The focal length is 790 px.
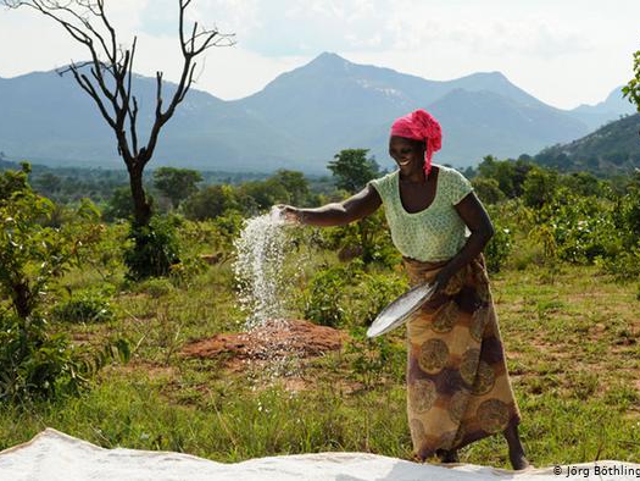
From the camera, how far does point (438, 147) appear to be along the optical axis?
3452 millimetres

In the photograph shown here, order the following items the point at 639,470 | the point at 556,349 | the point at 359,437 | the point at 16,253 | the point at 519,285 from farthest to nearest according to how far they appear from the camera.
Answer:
the point at 519,285, the point at 556,349, the point at 16,253, the point at 359,437, the point at 639,470

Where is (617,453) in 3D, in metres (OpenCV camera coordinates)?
(1.37, 0.98, 3.63)

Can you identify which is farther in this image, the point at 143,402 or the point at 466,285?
the point at 143,402

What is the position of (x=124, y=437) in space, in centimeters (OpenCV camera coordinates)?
(-99, 100, 401)

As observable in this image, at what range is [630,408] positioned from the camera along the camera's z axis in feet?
15.2

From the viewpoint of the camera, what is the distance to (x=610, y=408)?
15.1 ft

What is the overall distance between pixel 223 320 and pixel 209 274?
295cm

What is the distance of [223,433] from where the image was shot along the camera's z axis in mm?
3984

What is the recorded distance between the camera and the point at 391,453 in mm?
3804

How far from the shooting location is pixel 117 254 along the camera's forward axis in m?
12.7

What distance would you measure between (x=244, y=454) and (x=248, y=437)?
0.48 ft

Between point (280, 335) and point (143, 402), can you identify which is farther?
point (280, 335)

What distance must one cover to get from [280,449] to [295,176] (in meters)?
50.1

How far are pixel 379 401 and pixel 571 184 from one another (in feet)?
85.0

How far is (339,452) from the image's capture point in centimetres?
363

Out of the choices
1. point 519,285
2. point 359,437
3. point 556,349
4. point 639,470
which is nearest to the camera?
point 639,470

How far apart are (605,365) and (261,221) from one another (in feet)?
9.96

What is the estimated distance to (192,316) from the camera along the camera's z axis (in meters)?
7.74

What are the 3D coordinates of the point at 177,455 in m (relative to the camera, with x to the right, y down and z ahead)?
(-0.64, 0.96, 3.55)

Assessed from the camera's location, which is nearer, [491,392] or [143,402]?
[491,392]

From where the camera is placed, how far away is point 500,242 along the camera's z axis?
10.3m

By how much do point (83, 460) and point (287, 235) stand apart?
1.52 m
